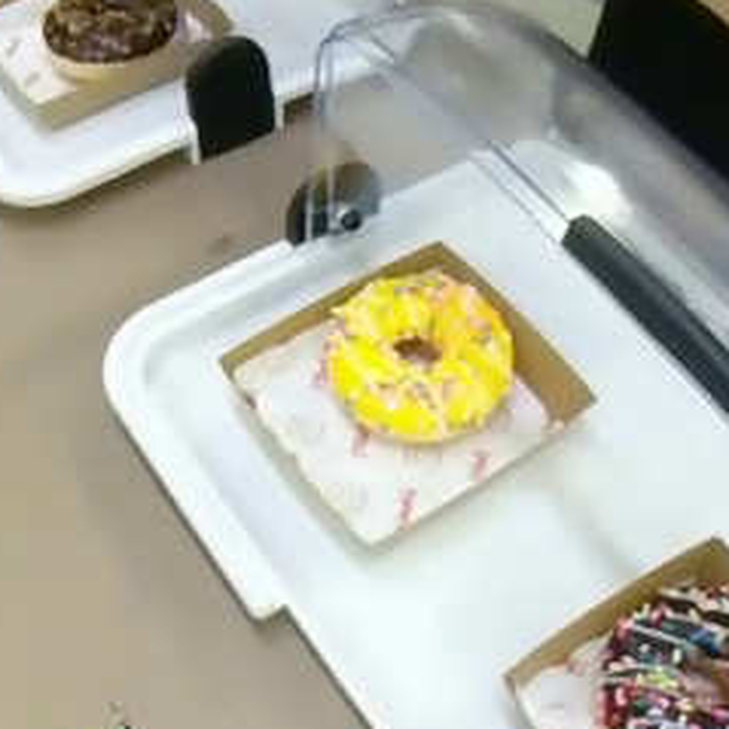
Query: If you're looking at the chocolate donut at column 102, row 22 in the image and want to look at the yellow sprinkled donut at column 422, row 349 next, which way do you shift your gaze, left or right?
Result: right
Query: After a 90-degree counterclockwise rotation of the image, is the yellow sprinkled donut at column 422, row 349 positioned below or above the chocolate donut at column 102, row 22?
Result: above
Query: If the cardboard tray at column 144, row 74 gets towed away from the middle of the image, which side goes last, right or left?
Result: right
